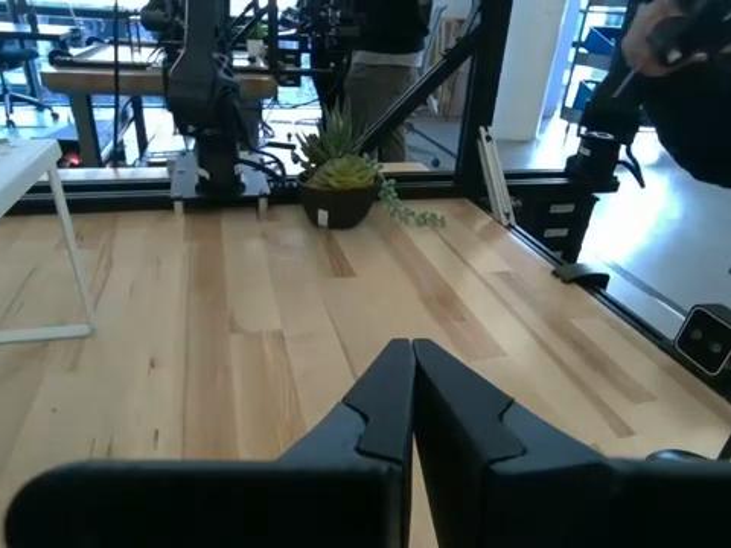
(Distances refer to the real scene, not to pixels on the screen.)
Query: The spot at (247,498) and the spot at (600,303): distance? Reply in plain English.
Result: About 536 mm, straight-line.
Query: What's the camera's distance to the spot at (247,498)? Reply in plain English.
Result: 35 mm from the camera.
Query: Distance between the spot at (130,457) and the spot at (527,25) please
Reply in plain English.
Result: It comes to 4190 mm.
Query: Tell me the distance between the spot at (698,236) and the spot at (49,159). Reply in plain English.
Result: Looks like 3242 mm.
